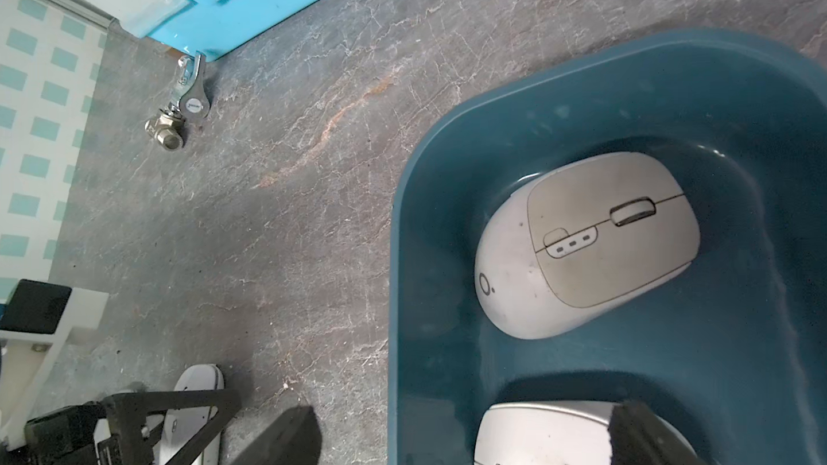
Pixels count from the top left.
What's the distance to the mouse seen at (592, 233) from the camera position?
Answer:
I'd estimate 16.0 cm.
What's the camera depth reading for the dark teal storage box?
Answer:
Depth: 14.9 cm.
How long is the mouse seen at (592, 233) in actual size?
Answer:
close to 10.3 cm
